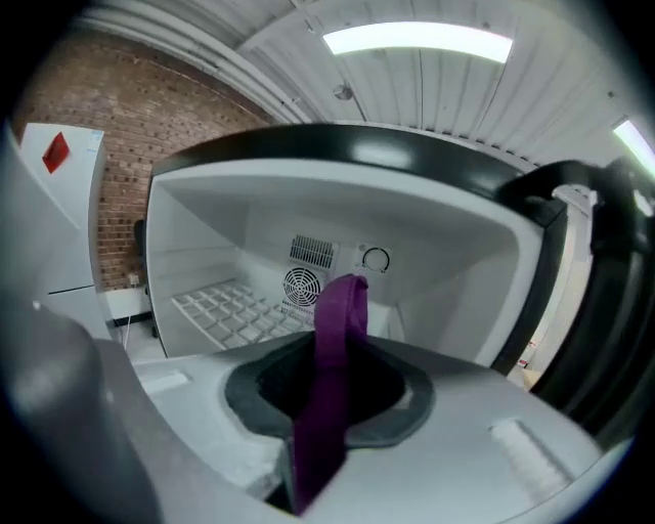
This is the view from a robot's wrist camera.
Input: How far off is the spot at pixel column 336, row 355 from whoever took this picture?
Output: 94 mm
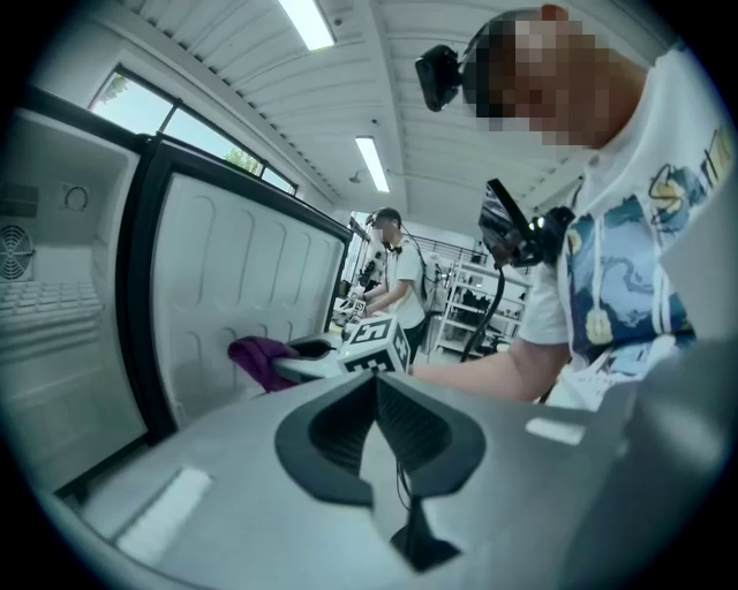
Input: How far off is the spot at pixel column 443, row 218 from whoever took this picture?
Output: 3659 mm
